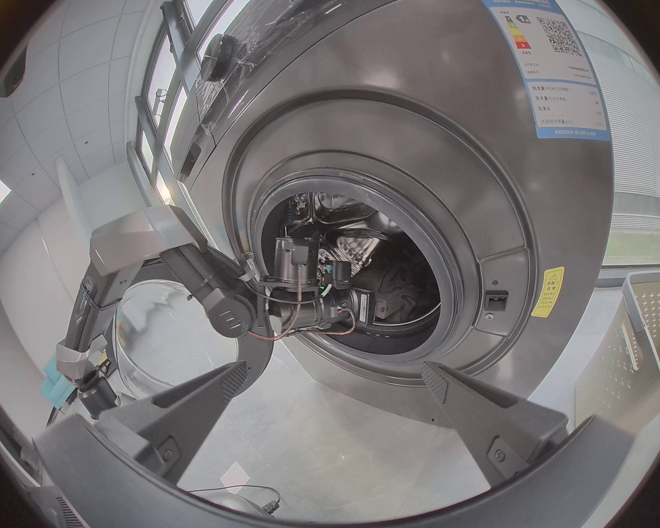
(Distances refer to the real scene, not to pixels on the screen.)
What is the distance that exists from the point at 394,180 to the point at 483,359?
0.780 ft

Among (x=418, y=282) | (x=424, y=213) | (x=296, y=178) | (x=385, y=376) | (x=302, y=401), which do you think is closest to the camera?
(x=424, y=213)

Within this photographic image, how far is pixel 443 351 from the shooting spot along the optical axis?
8.34 inches

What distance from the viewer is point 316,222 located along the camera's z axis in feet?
1.888

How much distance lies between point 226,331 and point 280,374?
2.134ft

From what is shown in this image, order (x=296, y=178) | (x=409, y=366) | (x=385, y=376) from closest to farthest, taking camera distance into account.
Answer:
1. (x=296, y=178)
2. (x=409, y=366)
3. (x=385, y=376)

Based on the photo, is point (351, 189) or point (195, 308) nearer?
point (351, 189)

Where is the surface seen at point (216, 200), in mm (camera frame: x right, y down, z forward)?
(-197, -112, 288)

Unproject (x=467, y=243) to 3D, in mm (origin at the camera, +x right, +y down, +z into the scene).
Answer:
(114, -18, 135)

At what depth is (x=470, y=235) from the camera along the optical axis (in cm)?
13.0

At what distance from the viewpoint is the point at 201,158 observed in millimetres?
240

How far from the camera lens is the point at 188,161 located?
0.260 meters

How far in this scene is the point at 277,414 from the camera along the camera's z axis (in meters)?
0.550

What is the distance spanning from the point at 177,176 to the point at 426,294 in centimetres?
56.9

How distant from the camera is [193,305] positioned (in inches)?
12.12

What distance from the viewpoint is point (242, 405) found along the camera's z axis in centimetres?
61.9

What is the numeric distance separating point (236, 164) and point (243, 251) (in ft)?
0.567

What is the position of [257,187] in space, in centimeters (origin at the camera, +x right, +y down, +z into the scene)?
(-9.6, -10.2, 22.9)

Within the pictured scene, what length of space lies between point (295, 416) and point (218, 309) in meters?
0.577

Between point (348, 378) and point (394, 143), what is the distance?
48.7 cm

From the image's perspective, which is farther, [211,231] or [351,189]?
[211,231]

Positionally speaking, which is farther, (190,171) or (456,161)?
(190,171)

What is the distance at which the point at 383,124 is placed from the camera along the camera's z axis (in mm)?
116
